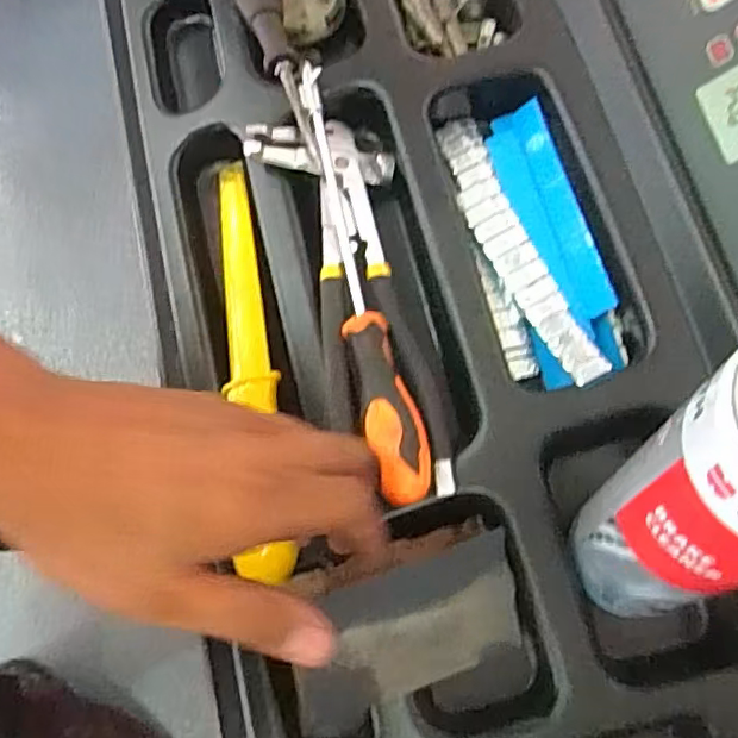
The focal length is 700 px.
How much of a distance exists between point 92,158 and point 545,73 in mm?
1338

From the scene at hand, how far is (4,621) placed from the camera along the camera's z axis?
1093 millimetres

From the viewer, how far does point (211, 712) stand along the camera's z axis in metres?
1.07

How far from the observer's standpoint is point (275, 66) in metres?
0.42

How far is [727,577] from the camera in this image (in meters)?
0.27

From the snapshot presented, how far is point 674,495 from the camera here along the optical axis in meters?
0.27

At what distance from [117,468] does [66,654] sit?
1.02 meters

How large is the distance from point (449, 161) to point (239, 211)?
0.14m

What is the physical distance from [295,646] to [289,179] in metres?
0.27

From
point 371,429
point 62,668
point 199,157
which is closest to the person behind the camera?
point 371,429

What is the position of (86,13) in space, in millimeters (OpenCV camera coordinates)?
(-574, -725, 1442)

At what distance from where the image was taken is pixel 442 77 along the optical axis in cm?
40.9

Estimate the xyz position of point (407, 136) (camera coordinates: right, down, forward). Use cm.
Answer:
(2.3, -13.8, 41.0)

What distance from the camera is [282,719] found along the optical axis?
0.35 metres

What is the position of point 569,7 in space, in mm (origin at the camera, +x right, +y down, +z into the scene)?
(118, -212, 402)

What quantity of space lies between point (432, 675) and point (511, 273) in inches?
8.40

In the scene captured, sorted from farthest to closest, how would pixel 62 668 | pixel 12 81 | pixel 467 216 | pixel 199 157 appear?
1. pixel 12 81
2. pixel 62 668
3. pixel 199 157
4. pixel 467 216

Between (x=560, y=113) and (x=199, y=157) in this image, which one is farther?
(x=199, y=157)

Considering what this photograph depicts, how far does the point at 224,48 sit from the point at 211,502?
334mm

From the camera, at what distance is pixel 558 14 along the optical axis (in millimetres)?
402

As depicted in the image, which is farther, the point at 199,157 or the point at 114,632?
the point at 114,632

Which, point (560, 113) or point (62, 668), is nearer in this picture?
point (560, 113)

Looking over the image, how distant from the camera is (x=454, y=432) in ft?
1.27
